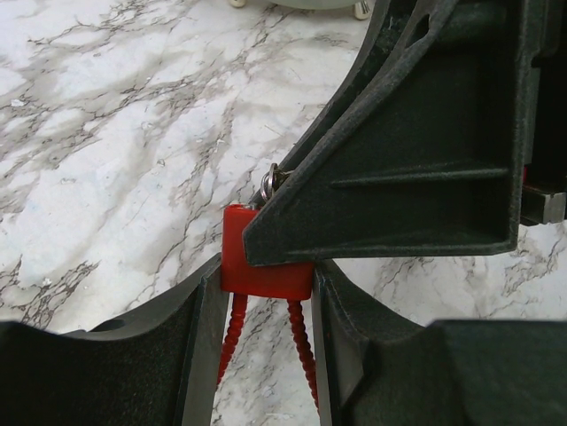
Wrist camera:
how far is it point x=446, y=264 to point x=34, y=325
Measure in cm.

33.0 cm

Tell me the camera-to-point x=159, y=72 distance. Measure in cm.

35.9 cm

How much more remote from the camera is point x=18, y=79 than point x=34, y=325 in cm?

8.7 cm

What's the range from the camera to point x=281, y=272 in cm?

12.1 cm

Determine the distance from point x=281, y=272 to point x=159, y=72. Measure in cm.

32.0 cm

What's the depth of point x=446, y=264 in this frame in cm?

30.5 cm

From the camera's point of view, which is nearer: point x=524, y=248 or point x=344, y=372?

point x=344, y=372

